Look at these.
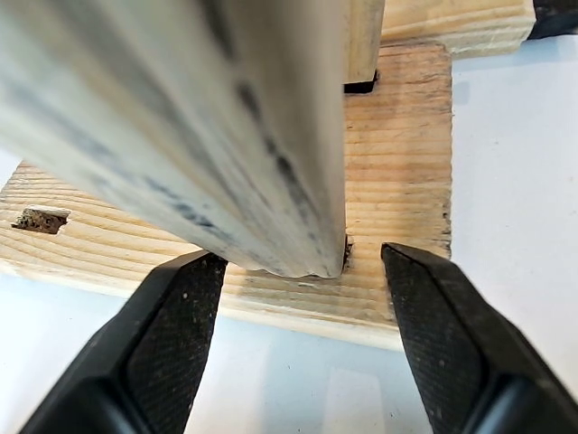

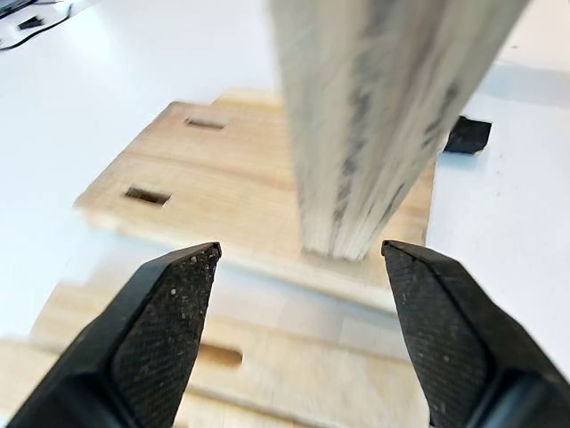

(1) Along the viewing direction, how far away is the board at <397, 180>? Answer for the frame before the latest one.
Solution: 11.2 cm or so.
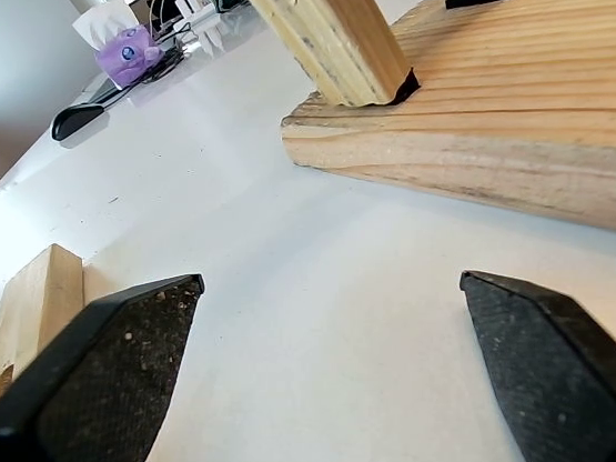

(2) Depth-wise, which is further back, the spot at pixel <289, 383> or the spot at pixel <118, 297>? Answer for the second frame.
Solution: Probably the spot at pixel <289, 383>.
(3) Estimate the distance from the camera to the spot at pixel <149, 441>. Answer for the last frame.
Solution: 6.8 cm or so.
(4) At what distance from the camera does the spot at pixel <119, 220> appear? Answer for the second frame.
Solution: I'd say 18.5 cm.
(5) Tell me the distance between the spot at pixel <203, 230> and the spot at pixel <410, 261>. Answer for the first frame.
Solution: Somewhere around 5.7 cm.
